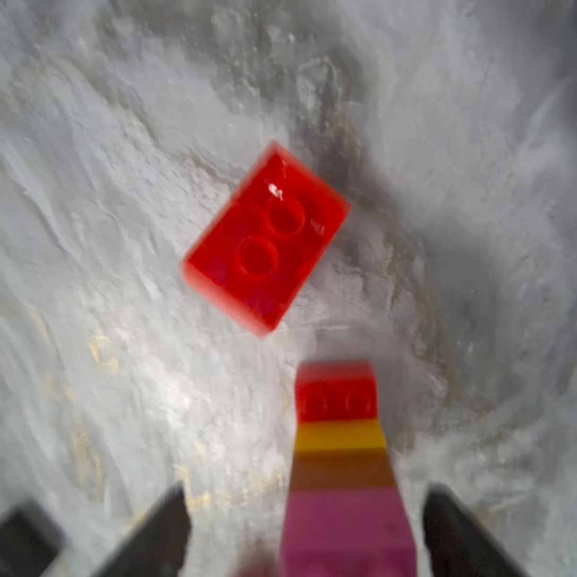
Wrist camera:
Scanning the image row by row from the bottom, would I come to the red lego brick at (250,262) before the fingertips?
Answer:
No.
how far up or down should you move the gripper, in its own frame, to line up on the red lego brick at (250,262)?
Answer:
5.0 centimeters up.
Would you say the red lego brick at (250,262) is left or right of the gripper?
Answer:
Left.
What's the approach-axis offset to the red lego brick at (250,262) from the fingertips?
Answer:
4.6 centimeters.
